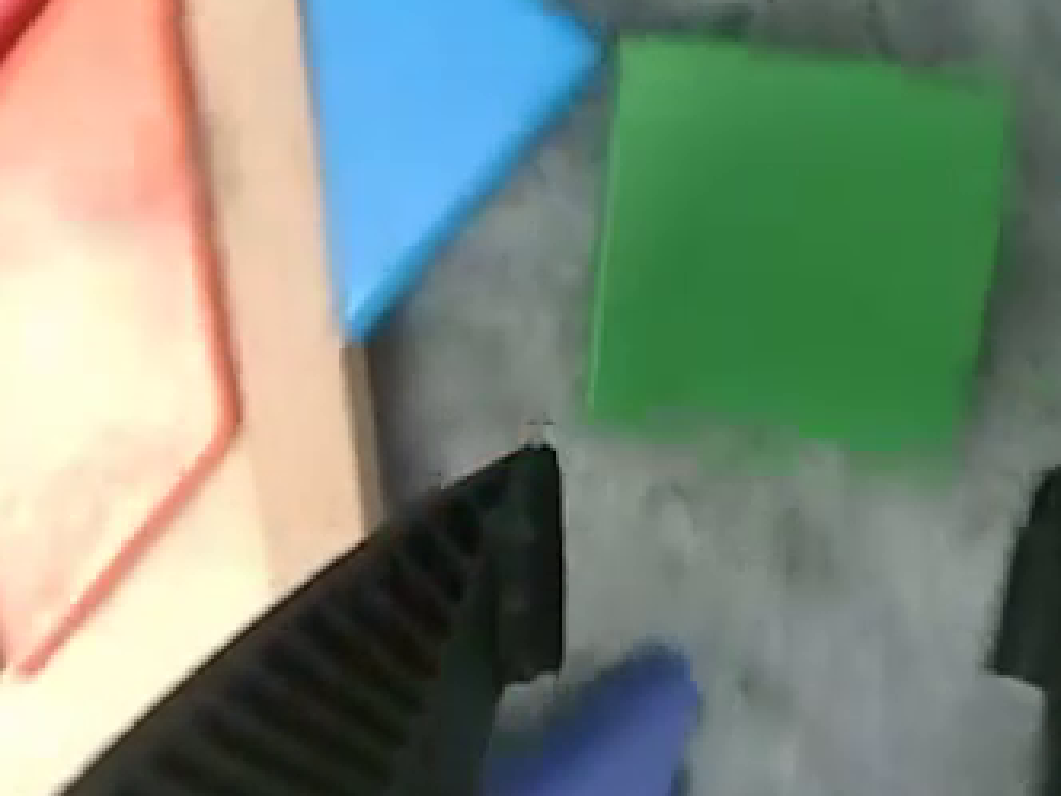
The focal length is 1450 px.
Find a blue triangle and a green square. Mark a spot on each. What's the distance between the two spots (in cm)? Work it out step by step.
Blue triangle: pixel (442, 62), depth: about 12.3 cm
Green square: pixel (797, 206), depth: about 12.8 cm
Difference across the image: about 3.3 cm
Depth difference = 12.8 - 12.3 = 0.5 cm
Distance = sqrt(difference across the image^2 + depth difference^2) = sqrt(3.3^2 + 0.5^2) = 3.3 cm
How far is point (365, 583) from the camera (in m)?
0.105
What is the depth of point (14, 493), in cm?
13.5
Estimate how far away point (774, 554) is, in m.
0.147
